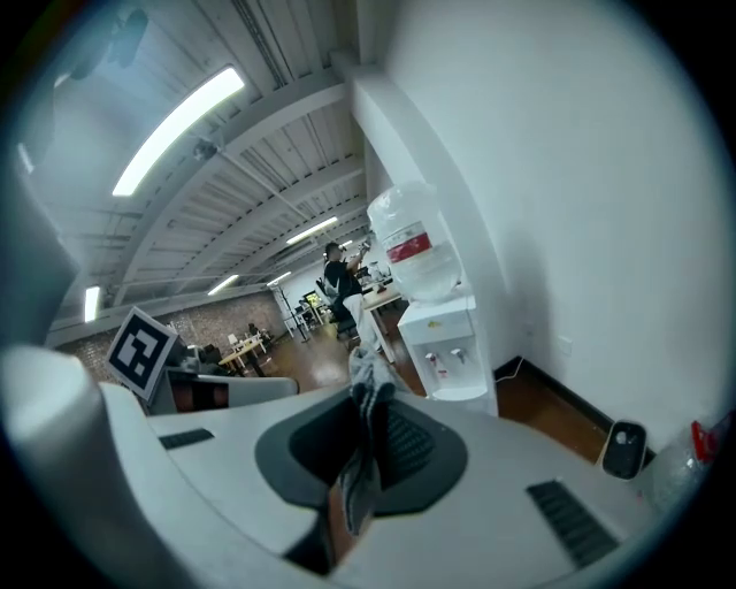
**how far away is point <404, 374> from the camera in this shot
Round it. Tell me briefly.**
Approximately 1.6 m.

**how far away is point <407, 291> from the camera in this shot
Round it. Tell me briefly.**
Approximately 0.7 m.

**how far away is point <473, 330> from the camera in this shot
Round it. Tell me briefly.**
Approximately 0.5 m.

